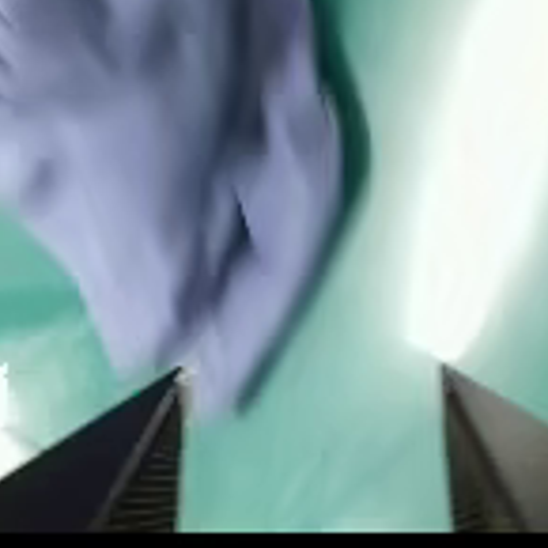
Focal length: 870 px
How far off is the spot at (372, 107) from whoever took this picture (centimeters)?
36.7 cm
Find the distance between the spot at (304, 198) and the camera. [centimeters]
36.5 cm
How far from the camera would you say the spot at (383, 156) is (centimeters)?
36.8 cm
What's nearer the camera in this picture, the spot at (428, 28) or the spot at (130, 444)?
the spot at (130, 444)
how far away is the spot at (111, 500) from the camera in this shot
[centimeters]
12.2 cm
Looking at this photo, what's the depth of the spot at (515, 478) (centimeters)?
12.0 cm
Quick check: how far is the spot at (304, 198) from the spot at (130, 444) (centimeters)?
24.3 cm
